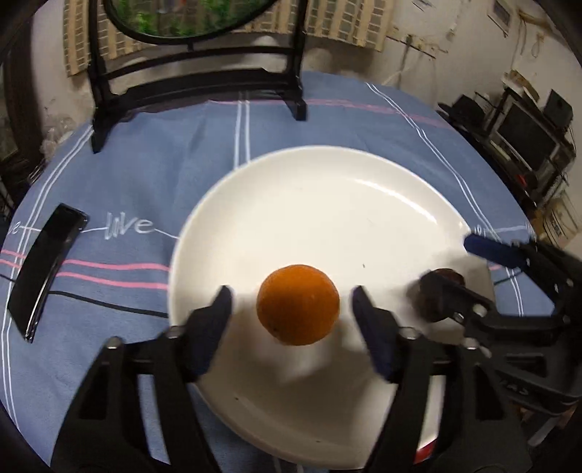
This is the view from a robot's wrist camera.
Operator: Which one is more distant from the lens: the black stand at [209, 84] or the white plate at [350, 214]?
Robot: The black stand is further away.
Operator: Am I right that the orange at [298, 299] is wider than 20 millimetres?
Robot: Yes.
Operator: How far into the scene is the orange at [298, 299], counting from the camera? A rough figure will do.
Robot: I'd say 104 millimetres.
